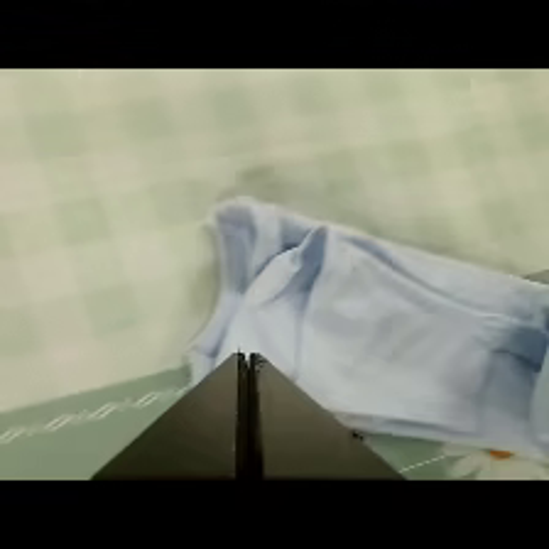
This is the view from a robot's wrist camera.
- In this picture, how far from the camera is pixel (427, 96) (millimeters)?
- about 572 mm
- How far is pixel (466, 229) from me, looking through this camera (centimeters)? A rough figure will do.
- about 55 cm
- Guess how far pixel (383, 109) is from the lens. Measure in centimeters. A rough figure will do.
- about 56 cm
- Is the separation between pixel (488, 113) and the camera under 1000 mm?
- yes
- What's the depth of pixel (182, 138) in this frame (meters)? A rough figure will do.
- about 0.50 m
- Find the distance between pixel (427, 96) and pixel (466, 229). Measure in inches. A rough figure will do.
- about 5 in
